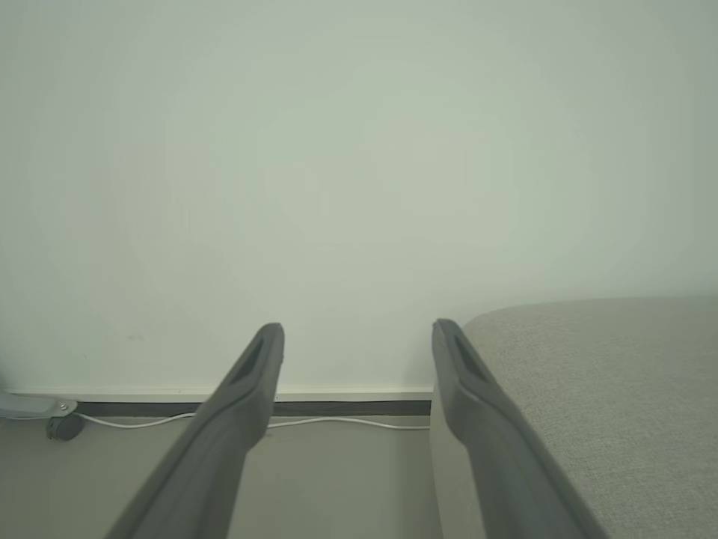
At what distance from the camera does the seat located at (660, 390) appear? Reply in plain English.
It's roughly 301 mm from the lens.
How far does the camera sit from the spot at (345, 333)? Reply in plain English.
Its depth is about 681 mm.
Report the depth value at the spot at (505, 124). Reply in plain English.
I'd estimate 514 mm.
Camera distance of the spot at (410, 144)? Reply in plain English.
I'd estimate 531 mm.
